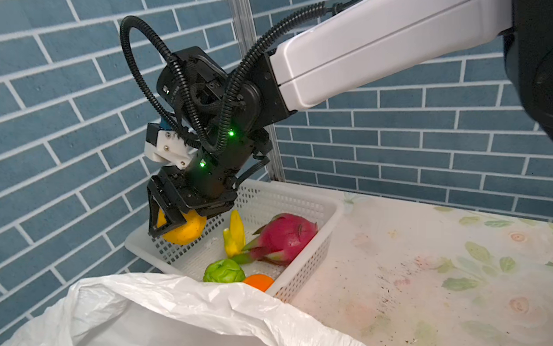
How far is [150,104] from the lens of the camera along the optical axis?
611mm

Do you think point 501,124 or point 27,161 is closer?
point 27,161

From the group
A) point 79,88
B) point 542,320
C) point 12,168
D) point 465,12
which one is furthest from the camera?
point 79,88

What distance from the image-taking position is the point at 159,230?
373mm

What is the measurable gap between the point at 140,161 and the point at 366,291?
1.576ft

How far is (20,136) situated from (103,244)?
19.8 centimetres

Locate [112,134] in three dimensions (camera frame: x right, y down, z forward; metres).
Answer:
(-0.290, -0.058, 0.557)

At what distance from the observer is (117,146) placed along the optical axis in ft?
1.85

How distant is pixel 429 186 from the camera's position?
2.227 feet

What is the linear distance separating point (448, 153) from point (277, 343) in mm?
575

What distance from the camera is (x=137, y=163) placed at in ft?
1.95

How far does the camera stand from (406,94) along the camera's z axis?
2.067 feet

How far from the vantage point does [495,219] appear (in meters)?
0.54

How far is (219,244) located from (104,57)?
378 mm

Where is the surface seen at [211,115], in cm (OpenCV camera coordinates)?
(-6.5, -5.1, 31.4)

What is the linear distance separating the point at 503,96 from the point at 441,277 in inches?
12.77

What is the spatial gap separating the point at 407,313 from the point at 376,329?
0.06m

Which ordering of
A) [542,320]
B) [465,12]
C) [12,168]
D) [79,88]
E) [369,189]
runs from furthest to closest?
[369,189]
[79,88]
[12,168]
[542,320]
[465,12]

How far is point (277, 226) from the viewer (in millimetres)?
513

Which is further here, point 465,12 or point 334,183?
point 334,183

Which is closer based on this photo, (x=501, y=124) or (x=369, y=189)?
(x=501, y=124)

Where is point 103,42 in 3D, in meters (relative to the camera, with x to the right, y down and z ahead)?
(-0.284, -0.194, 0.544)

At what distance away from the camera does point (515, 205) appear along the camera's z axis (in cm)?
58.5
